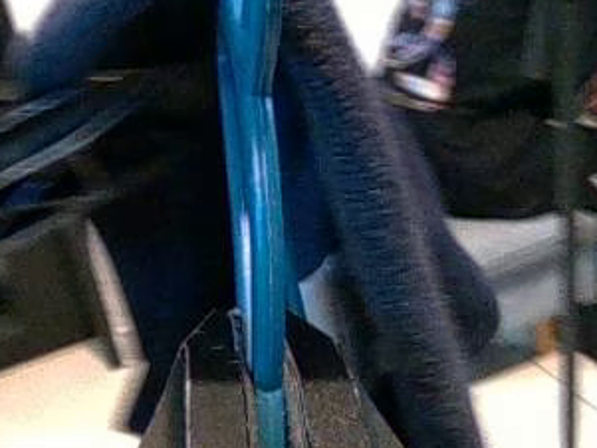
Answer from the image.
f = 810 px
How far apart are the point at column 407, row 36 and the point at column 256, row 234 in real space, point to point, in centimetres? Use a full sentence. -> The vector from the point at column 407, row 36 to the point at column 256, row 234 has a length of 101.2 centimetres.
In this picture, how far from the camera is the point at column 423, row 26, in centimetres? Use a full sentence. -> The distance between the lens and the point at column 423, row 26 is 105.0 centimetres.
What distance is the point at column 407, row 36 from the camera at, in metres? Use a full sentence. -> The depth of the point at column 407, row 36 is 1.061 metres.
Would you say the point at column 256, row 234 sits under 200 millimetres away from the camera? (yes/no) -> Yes.
